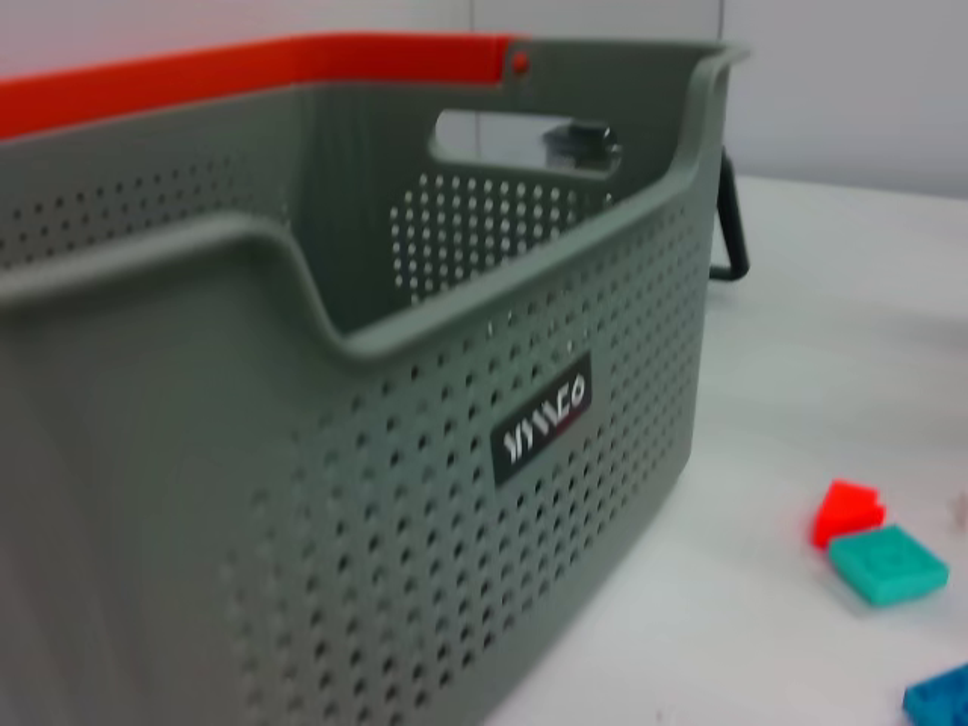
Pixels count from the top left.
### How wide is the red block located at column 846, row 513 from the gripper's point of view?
2.4 centimeters

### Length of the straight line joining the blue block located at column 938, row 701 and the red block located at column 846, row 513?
10.0 centimeters

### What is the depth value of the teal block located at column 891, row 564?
35.9 centimeters

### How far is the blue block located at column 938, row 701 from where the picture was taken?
29.6 centimeters

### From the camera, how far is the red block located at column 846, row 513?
38.5 centimeters

